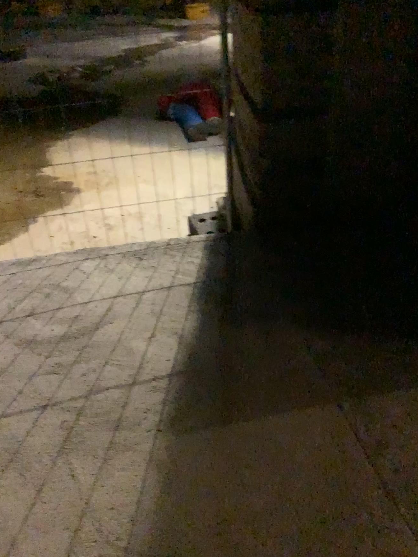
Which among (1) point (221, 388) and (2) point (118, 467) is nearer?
(2) point (118, 467)

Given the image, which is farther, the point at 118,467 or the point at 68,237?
the point at 68,237

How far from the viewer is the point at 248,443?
164 cm

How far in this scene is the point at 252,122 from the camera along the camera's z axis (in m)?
2.92

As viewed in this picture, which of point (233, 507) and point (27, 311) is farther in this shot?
point (27, 311)

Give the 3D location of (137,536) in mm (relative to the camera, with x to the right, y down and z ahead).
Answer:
(-195, 711, 1403)

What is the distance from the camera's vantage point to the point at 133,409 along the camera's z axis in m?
1.81

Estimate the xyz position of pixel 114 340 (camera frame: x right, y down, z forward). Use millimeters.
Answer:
(-400, 261, 2147)

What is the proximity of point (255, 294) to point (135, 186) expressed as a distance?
2.36 m

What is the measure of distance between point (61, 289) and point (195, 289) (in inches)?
26.6

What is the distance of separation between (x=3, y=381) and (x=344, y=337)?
136cm

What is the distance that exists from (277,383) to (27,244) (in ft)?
8.02

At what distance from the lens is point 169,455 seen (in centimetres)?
163

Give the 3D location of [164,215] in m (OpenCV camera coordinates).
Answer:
(-0.34, -0.48, 3.88)

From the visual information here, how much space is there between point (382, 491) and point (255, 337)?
791 mm

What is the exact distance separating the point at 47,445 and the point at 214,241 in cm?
148

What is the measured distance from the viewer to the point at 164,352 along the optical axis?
206cm

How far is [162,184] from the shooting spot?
4420 mm

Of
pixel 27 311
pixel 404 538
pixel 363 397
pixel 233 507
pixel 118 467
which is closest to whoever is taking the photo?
pixel 404 538

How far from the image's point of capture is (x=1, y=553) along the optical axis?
140cm

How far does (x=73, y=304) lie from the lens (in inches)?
94.9

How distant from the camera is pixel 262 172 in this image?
296cm

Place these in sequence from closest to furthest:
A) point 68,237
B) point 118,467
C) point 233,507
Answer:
point 233,507 → point 118,467 → point 68,237
